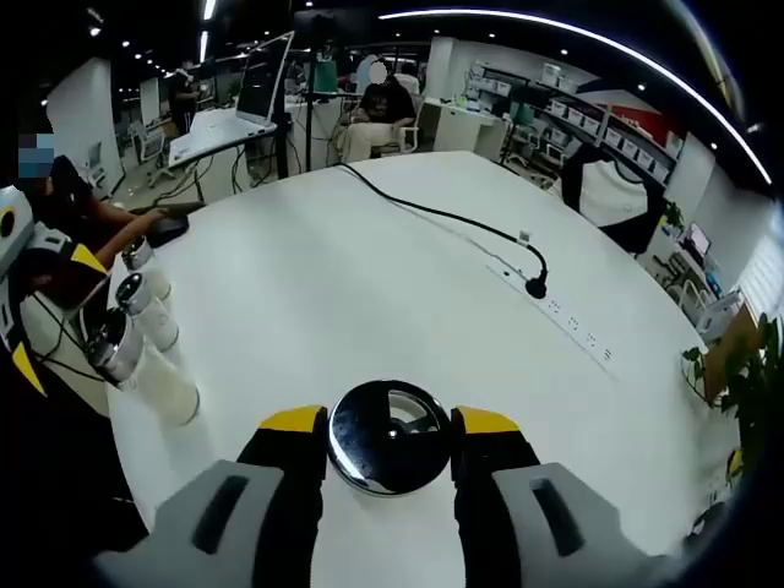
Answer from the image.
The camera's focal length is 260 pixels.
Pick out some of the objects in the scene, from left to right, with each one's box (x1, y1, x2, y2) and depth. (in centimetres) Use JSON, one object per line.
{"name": "white desk", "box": [109, 153, 704, 587], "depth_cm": 31.1}
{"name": "white desk", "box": [424, 97, 507, 160], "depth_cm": 271.8}
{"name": "white power strip", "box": [486, 258, 619, 380], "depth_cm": 34.4}
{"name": "white storage bin", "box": [548, 100, 567, 118], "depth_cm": 291.2}

